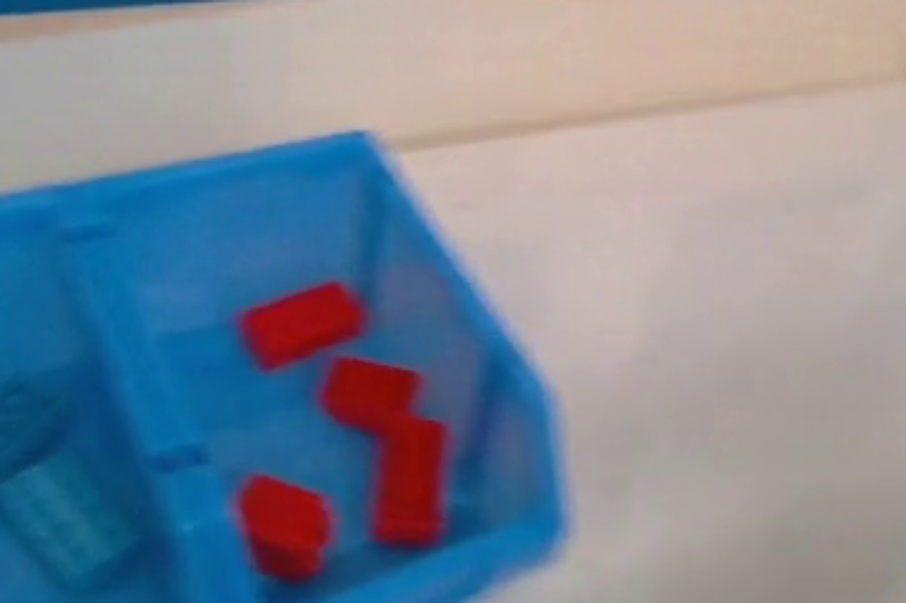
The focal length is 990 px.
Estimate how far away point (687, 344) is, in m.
0.633
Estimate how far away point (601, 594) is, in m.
0.498
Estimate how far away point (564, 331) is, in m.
0.616
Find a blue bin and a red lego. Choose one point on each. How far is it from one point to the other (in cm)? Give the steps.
Blue bin: pixel (101, 291), depth: about 41.9 cm
Red lego: pixel (319, 316), depth: about 55.3 cm
Difference across the image: about 5.7 cm
Depth difference = 55.3 - 41.9 = 13.4 cm
Straight-line distance = sqrt(difference across the image^2 + depth difference^2) = sqrt(5.7^2 + 13.4^2) = 14.6 cm
